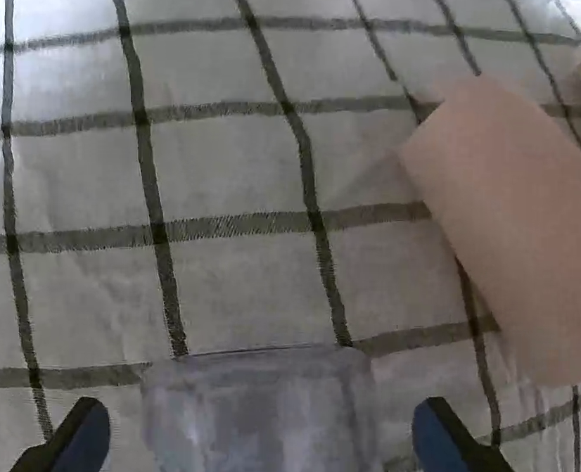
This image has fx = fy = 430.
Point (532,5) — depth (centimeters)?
23.3 cm
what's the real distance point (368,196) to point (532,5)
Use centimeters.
20.8 cm
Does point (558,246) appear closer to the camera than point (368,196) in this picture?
yes
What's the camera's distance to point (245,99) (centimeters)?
17.8 cm
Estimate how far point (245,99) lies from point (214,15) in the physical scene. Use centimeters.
5.2 cm
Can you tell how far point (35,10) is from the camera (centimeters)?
17.6 cm
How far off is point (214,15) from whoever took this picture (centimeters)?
18.8 cm
